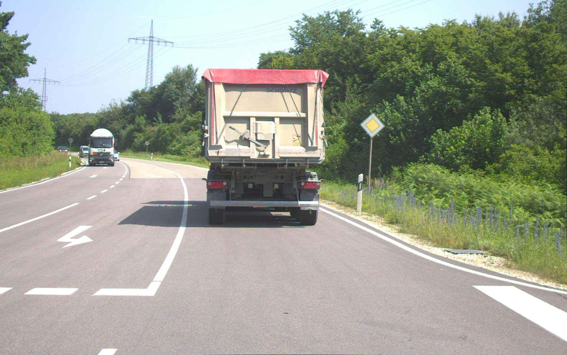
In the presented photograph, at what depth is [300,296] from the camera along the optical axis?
11528 millimetres

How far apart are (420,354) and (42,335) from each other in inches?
129

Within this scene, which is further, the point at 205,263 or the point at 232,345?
the point at 205,263

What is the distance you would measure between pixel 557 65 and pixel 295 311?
1542 inches

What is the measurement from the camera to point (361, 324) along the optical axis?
9.63m

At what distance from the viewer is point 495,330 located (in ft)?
30.7

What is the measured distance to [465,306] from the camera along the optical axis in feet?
35.9

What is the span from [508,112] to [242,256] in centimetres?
2883

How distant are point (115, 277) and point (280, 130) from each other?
8518 mm

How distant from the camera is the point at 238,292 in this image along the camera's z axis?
11.8 meters

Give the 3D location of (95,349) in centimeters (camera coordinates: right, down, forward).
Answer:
(-152, 142, 825)

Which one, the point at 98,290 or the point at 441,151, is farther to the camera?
the point at 441,151

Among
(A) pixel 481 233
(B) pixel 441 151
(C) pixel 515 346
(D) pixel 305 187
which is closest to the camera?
(C) pixel 515 346

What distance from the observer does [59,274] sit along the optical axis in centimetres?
1328

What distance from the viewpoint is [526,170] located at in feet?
94.4

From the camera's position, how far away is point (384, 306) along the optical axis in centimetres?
1085

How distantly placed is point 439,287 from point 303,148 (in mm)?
8757

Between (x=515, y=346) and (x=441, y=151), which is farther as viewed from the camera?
(x=441, y=151)

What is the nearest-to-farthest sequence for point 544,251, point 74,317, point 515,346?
point 515,346
point 74,317
point 544,251

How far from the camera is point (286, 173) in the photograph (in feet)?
70.9

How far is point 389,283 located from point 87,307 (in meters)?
4.11

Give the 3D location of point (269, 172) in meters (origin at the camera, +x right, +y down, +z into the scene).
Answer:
(-0.25, -0.04, 21.48)

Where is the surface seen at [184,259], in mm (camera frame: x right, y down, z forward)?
(-1470, 1287, 15265)
